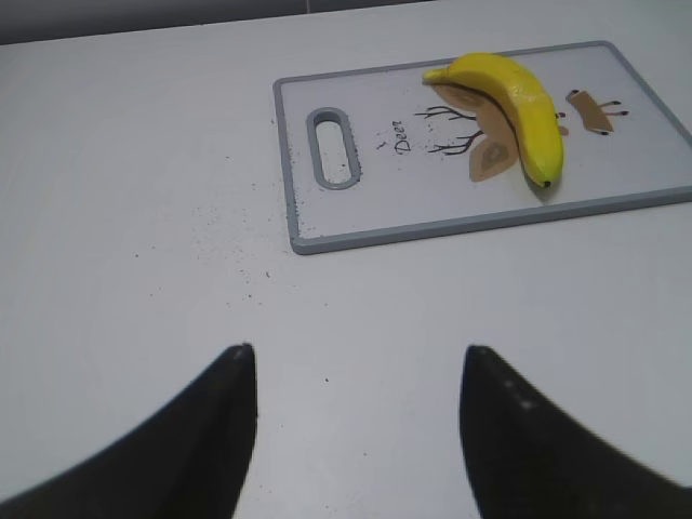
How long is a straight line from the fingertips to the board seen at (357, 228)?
Roughly 31.3 cm.
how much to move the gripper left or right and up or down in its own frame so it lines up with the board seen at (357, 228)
Right by 0.3 cm and down by 6.6 cm.
